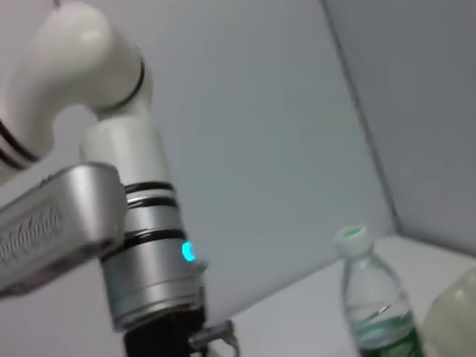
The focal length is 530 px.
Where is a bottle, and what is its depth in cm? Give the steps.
Pixel: (374, 307)
Opposite edges: (343, 303), (401, 287)
Size in the image = √((401 - 343)² + (303 - 287)²) = 60 px
Real size ≈ 5.3 cm
Depth = focal length · real size / size in the image = 530 · 5.3 / 60 = 46.8 cm
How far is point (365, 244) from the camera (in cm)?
46.2
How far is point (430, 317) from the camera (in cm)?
52.8
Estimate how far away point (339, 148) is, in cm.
91.9
